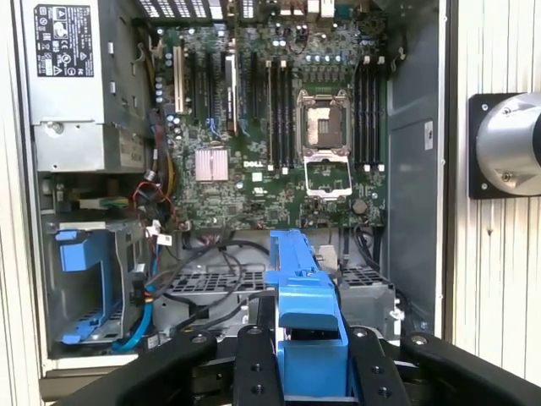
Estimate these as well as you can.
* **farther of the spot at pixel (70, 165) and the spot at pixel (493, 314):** The spot at pixel (493, 314)
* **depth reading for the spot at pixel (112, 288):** 14.9 inches
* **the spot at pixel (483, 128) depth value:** 19.4 inches
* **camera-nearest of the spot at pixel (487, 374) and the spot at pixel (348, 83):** The spot at pixel (487, 374)
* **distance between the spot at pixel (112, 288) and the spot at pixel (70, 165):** 5.9 inches
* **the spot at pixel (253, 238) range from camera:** 19.0 inches
